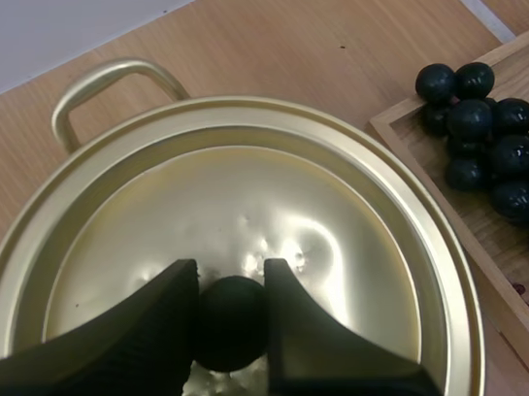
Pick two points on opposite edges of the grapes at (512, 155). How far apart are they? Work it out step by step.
Real span ≈ 2.0 cm
Edges: (509, 135), (515, 176)
Span in the image = √((515 - 509)² + (176 - 135)²) = 41 px
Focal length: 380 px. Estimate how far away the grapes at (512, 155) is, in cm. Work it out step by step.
Depth = focal length × real span / span in the image = 380 × 2.0 / 41 = 18.5 cm
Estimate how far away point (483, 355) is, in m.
0.129
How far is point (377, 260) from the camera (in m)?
0.140
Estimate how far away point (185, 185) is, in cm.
14.8
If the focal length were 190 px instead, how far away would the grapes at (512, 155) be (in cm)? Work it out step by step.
Depth = focal length × real span / span in the image = 190 × 2.0 / 41 = 9.3 cm
